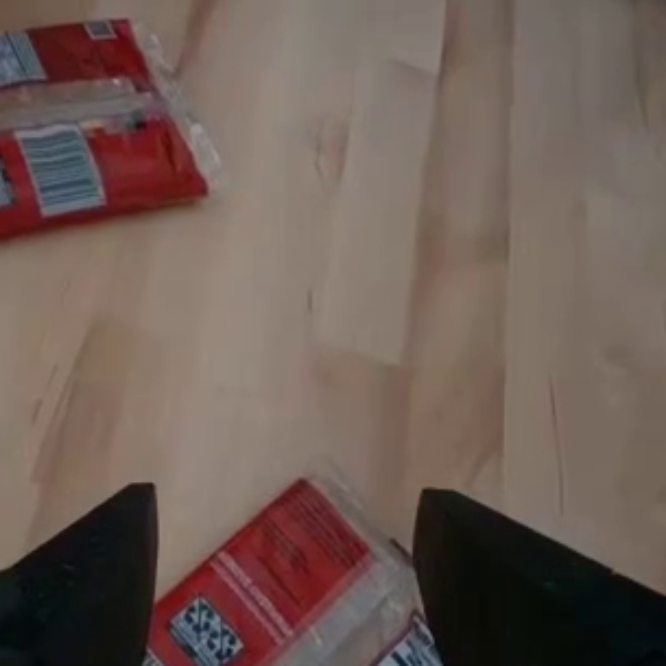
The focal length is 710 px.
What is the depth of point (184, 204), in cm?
32.0
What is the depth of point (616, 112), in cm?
42.3
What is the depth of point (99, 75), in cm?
31.7
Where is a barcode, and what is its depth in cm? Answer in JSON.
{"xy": [64, 173], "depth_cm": 29.3}
